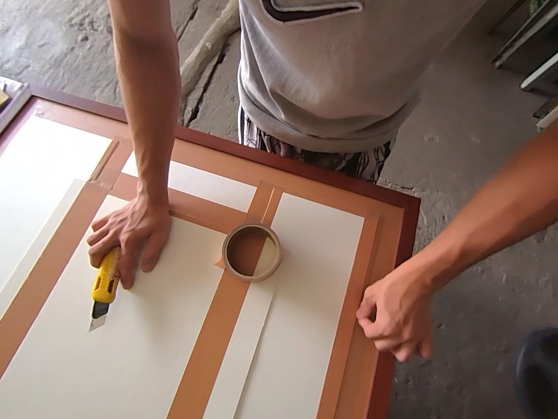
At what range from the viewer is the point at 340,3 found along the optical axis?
0.171m

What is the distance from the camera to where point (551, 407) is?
1.009 m

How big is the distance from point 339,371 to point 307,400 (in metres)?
0.061

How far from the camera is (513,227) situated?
0.842 ft

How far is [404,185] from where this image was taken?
4.454 ft

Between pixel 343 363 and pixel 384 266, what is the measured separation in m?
0.164

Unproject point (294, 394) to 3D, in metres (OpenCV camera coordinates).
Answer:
(0.022, 0.271, 0.362)

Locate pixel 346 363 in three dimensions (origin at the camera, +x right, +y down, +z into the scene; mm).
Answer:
(103, 234, 375)

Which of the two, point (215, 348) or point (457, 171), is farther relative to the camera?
point (457, 171)

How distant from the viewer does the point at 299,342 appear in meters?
0.384

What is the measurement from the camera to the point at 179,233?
1.401 feet

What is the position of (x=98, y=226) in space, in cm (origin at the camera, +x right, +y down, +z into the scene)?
(-29.4, 2.8, 40.1)

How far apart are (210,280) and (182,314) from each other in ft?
0.218

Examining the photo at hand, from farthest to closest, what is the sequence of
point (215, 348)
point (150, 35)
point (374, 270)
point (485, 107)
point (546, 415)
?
point (485, 107) > point (546, 415) > point (374, 270) > point (215, 348) > point (150, 35)

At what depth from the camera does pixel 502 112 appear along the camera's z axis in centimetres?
170.2

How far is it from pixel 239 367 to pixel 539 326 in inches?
59.00

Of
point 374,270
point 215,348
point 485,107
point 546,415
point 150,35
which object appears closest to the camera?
point 150,35

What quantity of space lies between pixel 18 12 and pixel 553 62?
3501 millimetres

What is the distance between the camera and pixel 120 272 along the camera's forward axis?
390 mm

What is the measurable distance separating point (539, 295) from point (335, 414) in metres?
1.446

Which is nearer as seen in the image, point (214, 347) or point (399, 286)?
point (399, 286)

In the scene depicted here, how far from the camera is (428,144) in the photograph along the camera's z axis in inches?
57.91
